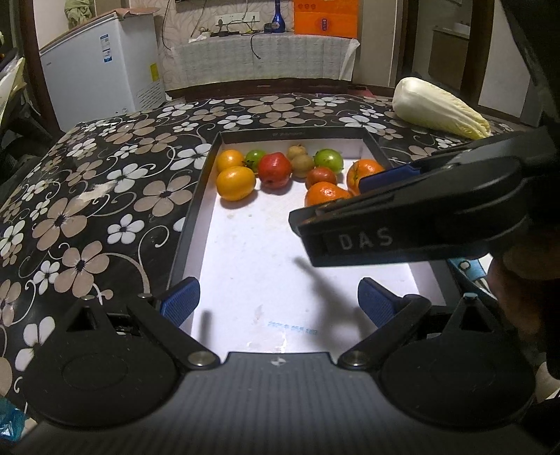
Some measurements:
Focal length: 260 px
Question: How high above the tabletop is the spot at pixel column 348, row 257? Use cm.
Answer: 9.3

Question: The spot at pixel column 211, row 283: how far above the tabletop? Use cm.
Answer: 0.0

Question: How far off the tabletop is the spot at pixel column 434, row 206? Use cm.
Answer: 12.5

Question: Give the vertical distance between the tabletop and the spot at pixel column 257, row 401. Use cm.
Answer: 11.1

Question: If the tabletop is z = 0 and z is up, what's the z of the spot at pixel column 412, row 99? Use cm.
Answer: 5.3

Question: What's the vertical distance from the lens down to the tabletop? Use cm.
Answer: 17.1

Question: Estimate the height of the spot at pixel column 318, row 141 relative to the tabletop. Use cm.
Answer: 2.7

